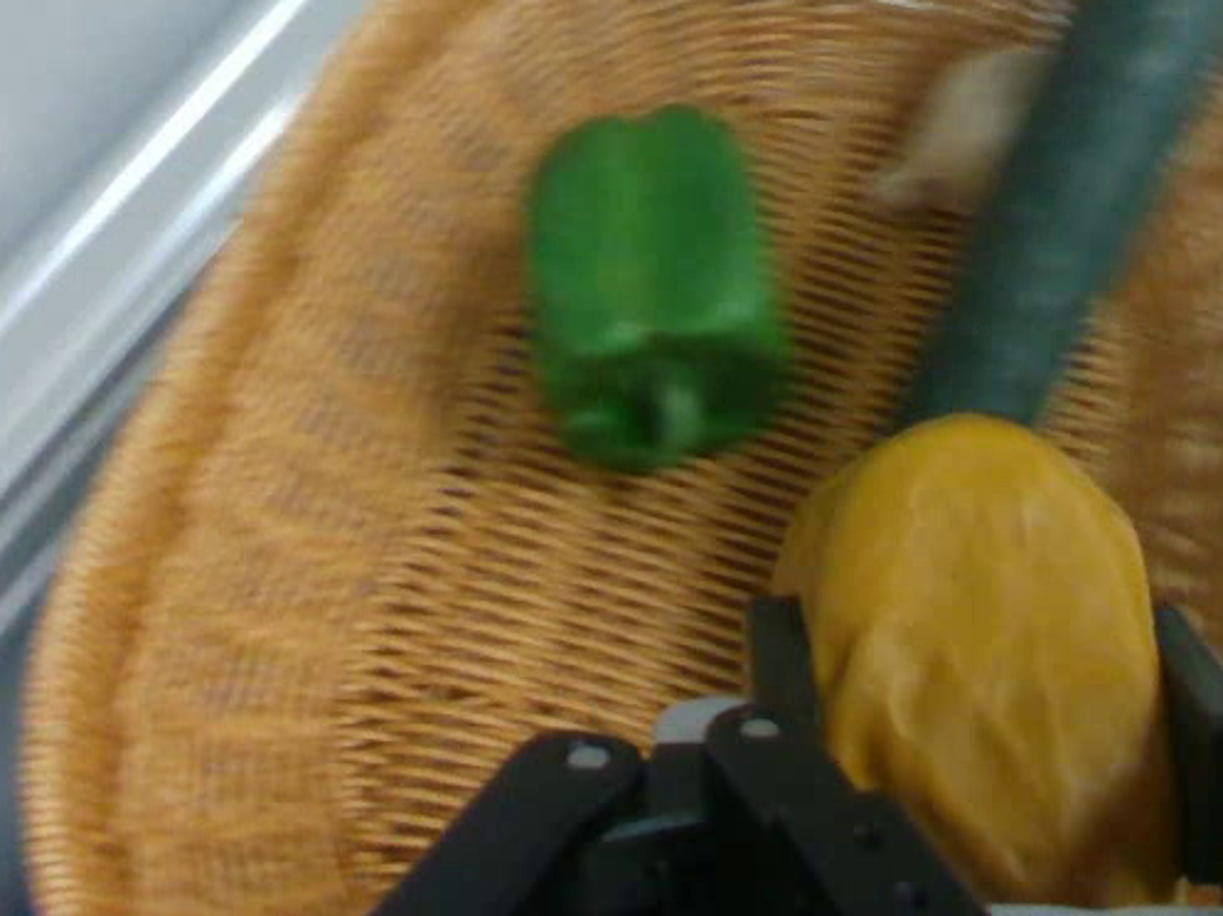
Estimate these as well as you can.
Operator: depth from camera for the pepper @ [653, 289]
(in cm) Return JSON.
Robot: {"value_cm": 35.4}
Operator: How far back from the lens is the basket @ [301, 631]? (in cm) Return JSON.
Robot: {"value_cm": 37.7}
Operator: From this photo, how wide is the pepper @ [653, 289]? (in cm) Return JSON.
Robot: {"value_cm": 6.1}
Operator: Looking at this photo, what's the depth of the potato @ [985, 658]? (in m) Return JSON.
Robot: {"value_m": 0.159}
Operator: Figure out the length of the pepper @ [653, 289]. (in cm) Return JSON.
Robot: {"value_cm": 8.8}
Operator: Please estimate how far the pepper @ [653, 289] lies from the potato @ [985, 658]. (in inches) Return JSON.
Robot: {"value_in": 8.2}
